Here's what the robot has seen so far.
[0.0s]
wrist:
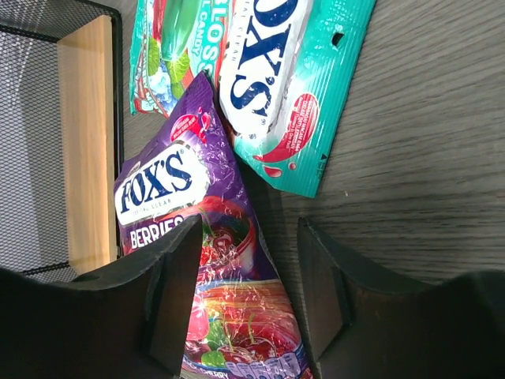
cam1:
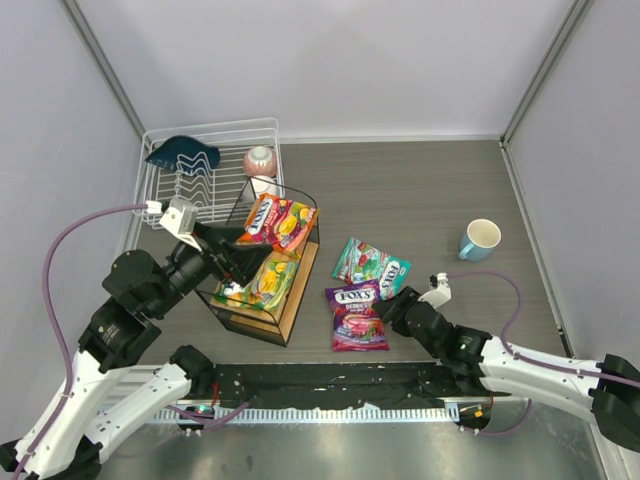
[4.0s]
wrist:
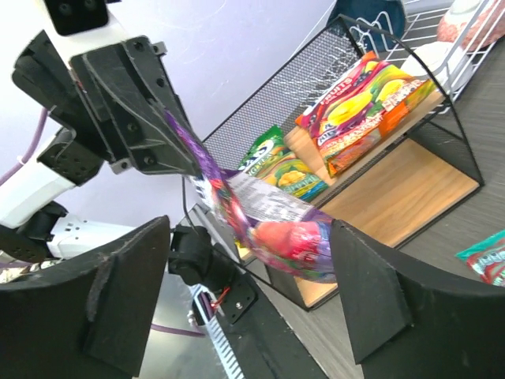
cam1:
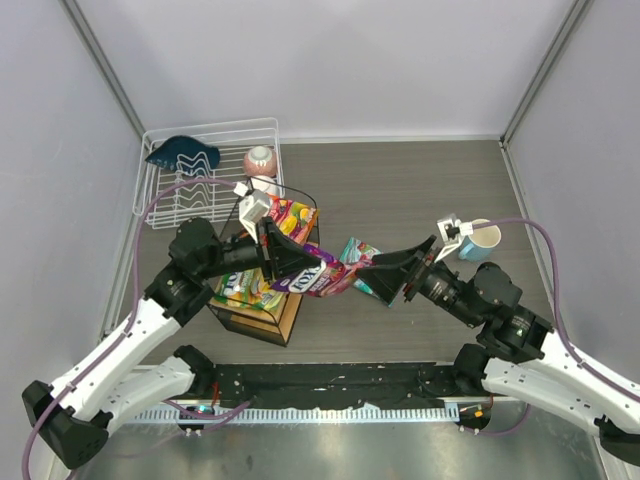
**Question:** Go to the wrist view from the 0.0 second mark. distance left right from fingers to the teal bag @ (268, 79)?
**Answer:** 9 mm right

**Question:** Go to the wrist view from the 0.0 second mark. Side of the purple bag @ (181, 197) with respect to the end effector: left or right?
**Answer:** left

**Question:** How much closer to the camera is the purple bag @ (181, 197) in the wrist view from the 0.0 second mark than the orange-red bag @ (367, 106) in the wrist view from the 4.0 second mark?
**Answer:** 162 mm

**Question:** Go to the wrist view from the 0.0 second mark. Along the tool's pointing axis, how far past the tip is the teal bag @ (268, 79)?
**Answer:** 37 mm

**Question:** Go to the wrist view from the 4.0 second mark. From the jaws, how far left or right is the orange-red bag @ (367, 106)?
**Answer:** 120 mm right

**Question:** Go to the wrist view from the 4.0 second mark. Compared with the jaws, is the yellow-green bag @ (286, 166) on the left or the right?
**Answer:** right

